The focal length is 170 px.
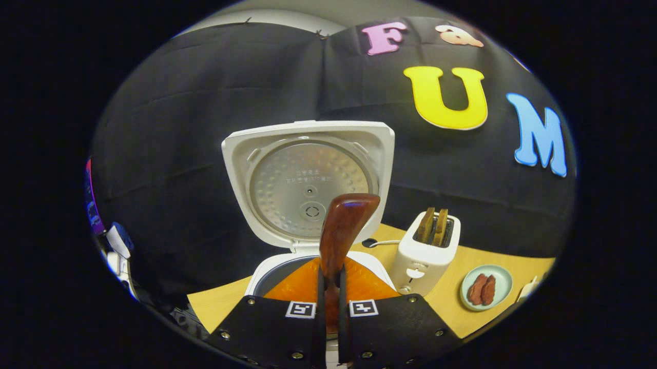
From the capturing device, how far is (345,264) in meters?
0.117

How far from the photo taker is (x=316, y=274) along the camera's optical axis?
0.103 metres

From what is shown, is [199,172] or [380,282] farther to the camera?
[199,172]

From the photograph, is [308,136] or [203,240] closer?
[308,136]

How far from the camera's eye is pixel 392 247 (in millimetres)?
510

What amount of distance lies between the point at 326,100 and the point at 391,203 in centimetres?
64.5

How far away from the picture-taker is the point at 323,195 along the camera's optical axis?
22.8 centimetres

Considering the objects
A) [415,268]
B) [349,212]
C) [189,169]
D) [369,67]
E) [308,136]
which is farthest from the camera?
[189,169]

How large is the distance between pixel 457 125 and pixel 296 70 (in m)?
0.926

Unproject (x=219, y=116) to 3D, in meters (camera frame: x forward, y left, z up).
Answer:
(0.670, 0.592, 0.432)

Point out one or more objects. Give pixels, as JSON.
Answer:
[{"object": "white rice cooker", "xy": [288, 266]}]

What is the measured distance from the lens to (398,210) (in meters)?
0.653

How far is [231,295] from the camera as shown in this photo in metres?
0.301

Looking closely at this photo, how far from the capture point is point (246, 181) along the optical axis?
0.198 m

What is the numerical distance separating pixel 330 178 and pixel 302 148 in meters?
0.058

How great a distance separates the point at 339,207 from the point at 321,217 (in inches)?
6.36

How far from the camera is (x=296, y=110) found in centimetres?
86.9

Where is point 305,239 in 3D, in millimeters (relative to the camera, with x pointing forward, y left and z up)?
(260, 40, -99)
